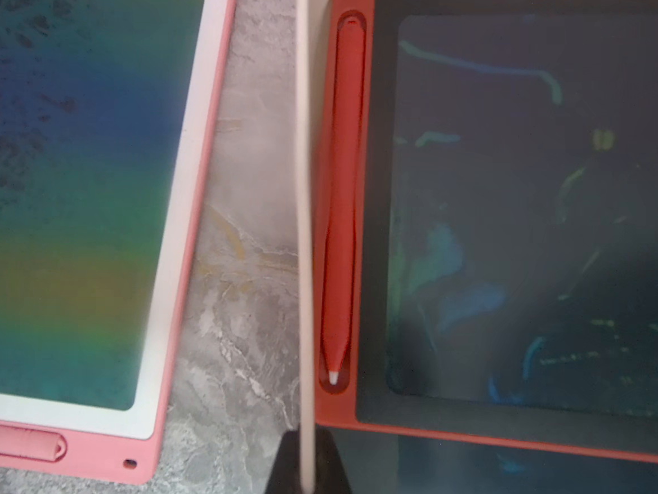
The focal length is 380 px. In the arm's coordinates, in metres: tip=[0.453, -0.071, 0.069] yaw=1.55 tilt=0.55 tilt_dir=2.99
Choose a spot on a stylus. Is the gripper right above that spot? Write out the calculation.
Stylus: pixel (336, 310)
Going straight down, the gripper lands at: (297, 380)
Gap right in the picture ≈ 0.012 m
Gap up in the picture ≈ 0.028 m
Picture right, in the arm's axes = (cos(yaw), sin(yaw)) = (cos(1.55), sin(1.55)) = (0.021, 1.000)
Picture up, in the arm's axes = (-sin(yaw), cos(yaw)) = (-1.000, 0.021)
Move = gap right × picture right + gap up × picture up = 0.012 × (0.021, 1.000) + 0.028 × (-1.000, 0.021) = (-0.028, 0.013) m
New position = tip + move = (0.453, -0.071) + (-0.028, 0.013) = (0.425, -0.058) m
Length of the move = √((-0.028)² + 0.013²) = 0.031 m
Lined up (within 0.02 m)? 0.031 ≥ 0.02, so no
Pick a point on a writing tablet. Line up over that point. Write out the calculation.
Writing tablet: pixel (603, 171)
Going straight down, the gripper lands at: (297, 380)
Gap right in the picture ≈ 0.105 m
Gap up in the picture ≈ 0.072 m
Picture right, in the arm's axes = (cos(yaw), sin(yaw)) = (cos(1.55), sin(1.55)) = (0.021, 1.000)
Picture up, in the arm's axes = (-sin(yaw), cos(yaw)) = (-1.000, 0.021)
Move = gap right × picture right + gap up × picture up = 0.105 × (0.021, 1.000) + 0.072 × (-1.000, 0.021) = (-0.070, 0.107) m
New position = tip + move = (0.453, -0.071) + (-0.070, 0.107) = (0.383, 0.036) m
Length of the move = √((-0.070)² + 0.107²) = 0.128 m
Lined up to begin with (within 0.02 m)? 0.128 ≥ 0.02, so no
